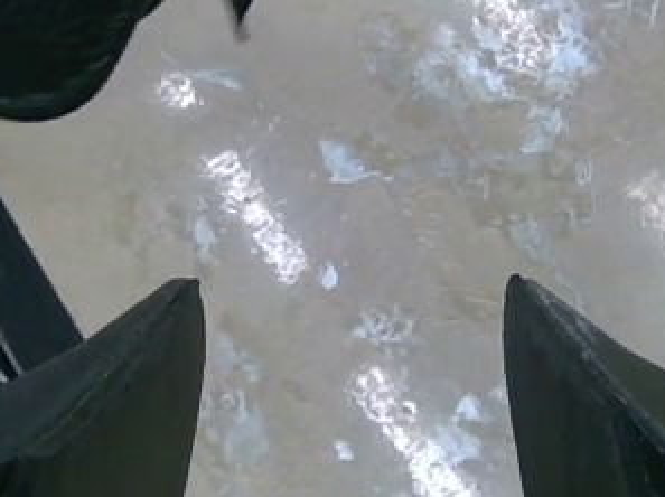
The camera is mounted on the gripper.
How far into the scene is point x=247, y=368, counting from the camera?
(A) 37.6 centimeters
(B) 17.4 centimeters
A
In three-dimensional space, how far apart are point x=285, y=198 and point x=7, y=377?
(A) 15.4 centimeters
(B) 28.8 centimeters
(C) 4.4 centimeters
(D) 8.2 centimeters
A
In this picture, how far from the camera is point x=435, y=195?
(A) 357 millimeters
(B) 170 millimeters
A
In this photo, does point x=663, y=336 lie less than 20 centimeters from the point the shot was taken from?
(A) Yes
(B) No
B
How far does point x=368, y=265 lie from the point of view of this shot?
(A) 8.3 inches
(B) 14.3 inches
B
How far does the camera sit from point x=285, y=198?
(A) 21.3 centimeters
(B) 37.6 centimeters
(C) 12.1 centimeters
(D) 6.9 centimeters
B
